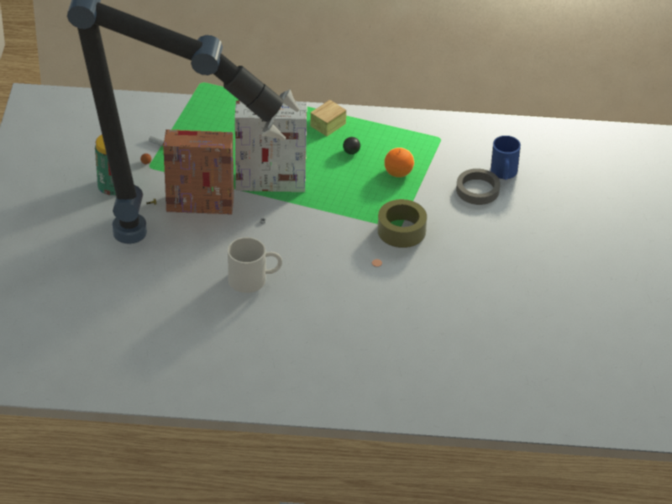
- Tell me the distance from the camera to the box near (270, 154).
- Roughly 464 centimetres.
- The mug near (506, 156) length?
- Roughly 10 centimetres.
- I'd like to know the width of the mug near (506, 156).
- Roughly 6 centimetres.
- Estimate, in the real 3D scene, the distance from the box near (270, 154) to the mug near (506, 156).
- Roughly 55 centimetres.
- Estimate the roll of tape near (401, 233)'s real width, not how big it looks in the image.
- Roughly 11 centimetres.
